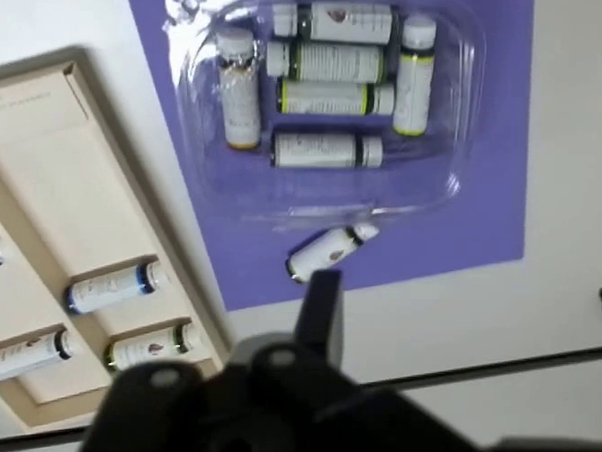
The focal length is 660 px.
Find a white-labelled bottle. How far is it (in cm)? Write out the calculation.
Location: (417, 38)
Opposite edges: (408, 136), (420, 15)
Span in the image = √((420 − 408)² + (136 − 15)²) = 122 px
Real span ≈ 8.0 cm
Depth = focal length × real span / span in the image = 660 × 8.0 / 122 = 43.3 cm
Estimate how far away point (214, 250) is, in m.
0.51
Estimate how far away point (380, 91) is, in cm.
43.7
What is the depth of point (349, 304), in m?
0.57
